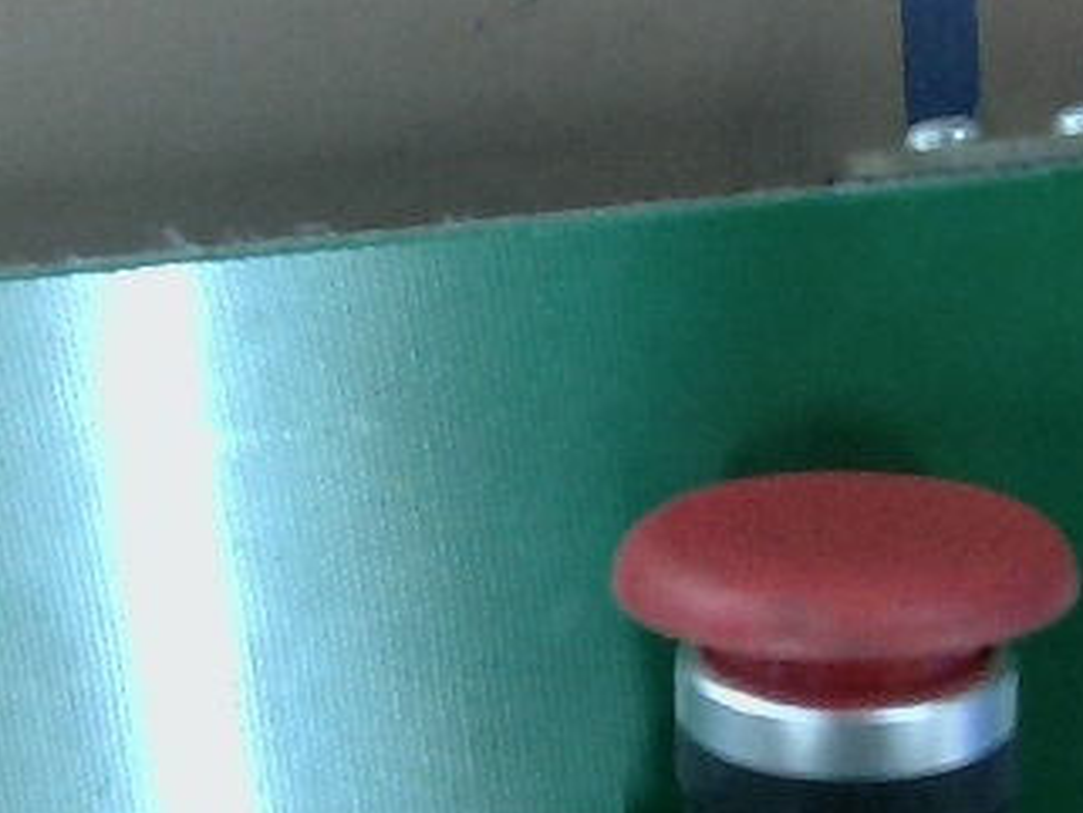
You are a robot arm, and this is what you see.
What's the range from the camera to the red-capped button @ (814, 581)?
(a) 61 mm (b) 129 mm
b

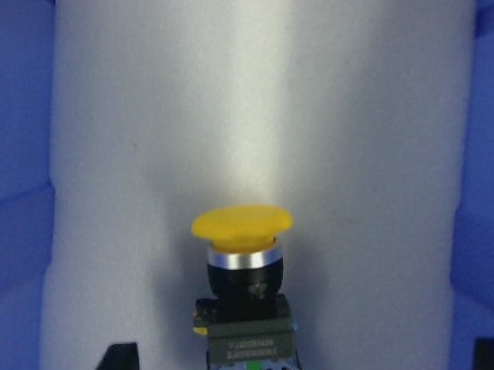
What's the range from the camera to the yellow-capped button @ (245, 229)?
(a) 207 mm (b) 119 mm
a

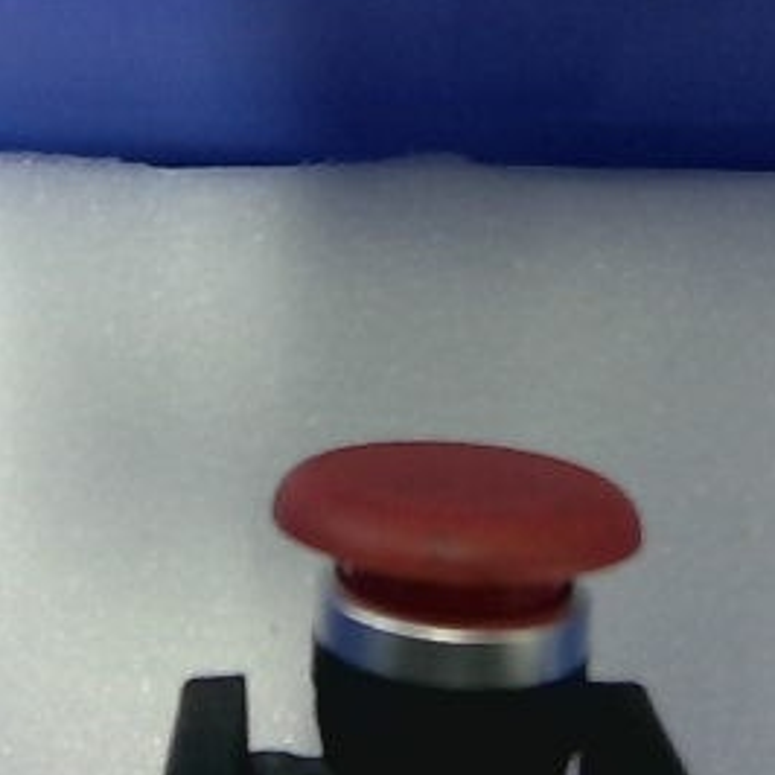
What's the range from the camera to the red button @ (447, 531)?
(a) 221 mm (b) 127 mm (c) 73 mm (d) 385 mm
b

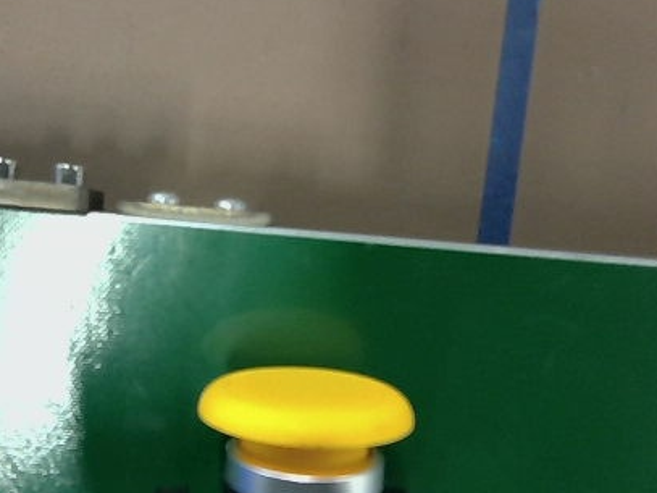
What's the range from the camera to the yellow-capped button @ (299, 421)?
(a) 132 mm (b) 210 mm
a

